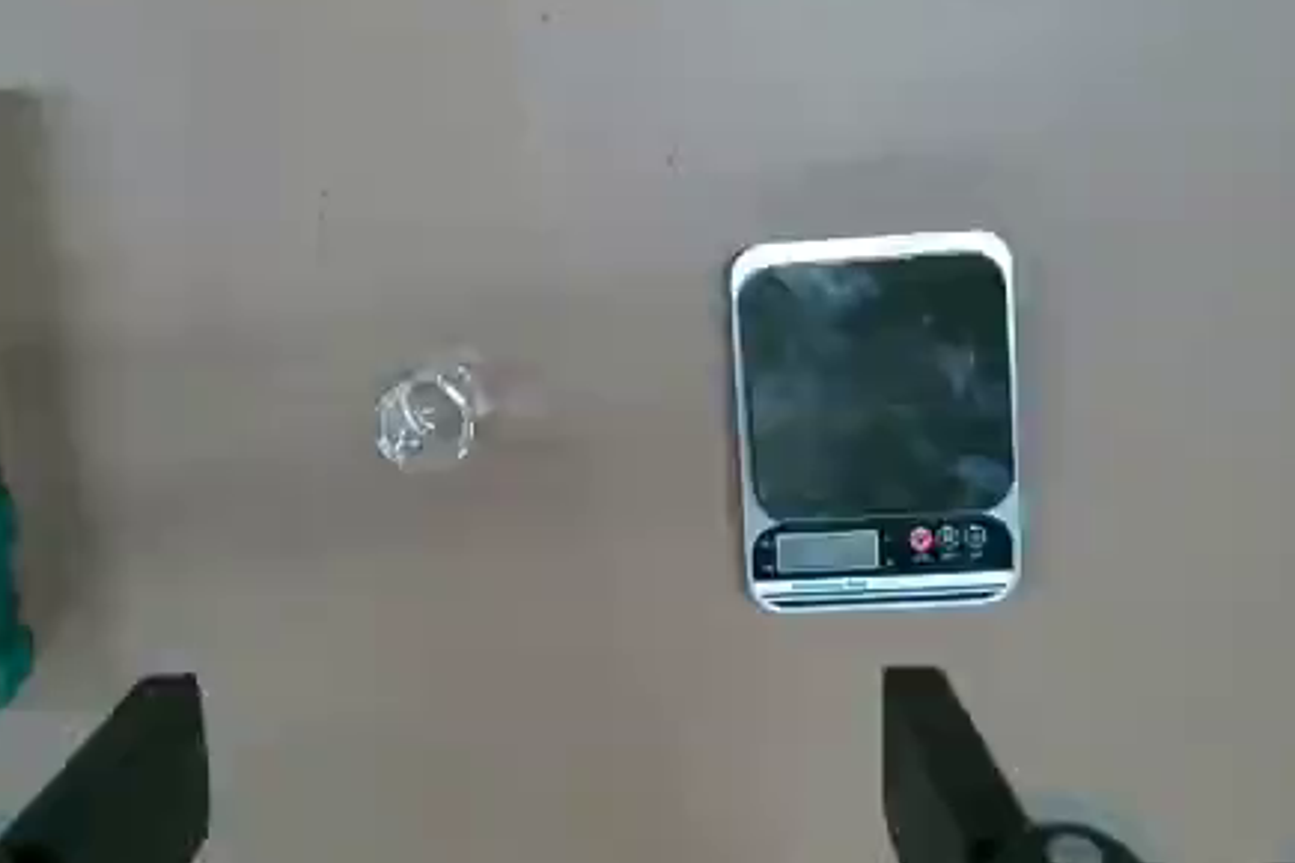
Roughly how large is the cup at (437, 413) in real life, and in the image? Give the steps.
Physical size ≈ 6.5 cm
Edge pixels: (376, 413), (492, 413)
Size in the image = 492 - 376 = 116 px
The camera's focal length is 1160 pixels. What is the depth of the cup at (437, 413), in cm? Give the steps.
Distance = focal length · physical size / size in the image = 1160 · 6.5 / 116 = 65.0 cm
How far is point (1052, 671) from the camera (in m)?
0.65
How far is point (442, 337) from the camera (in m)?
0.64
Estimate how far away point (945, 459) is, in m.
0.62
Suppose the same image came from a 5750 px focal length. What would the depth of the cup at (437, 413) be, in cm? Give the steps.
Distance = focal length · physical size / size in the image = 5750 · 6.5 / 116 = 322.2 cm
